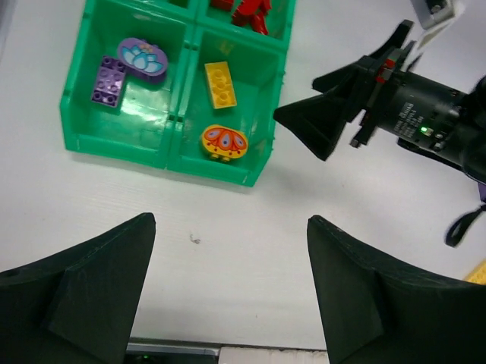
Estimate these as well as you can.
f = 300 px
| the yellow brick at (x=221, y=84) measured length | 2.5 inches. |
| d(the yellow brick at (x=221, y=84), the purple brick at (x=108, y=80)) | 5.7 inches. |
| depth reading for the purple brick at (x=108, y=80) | 14.7 inches. |
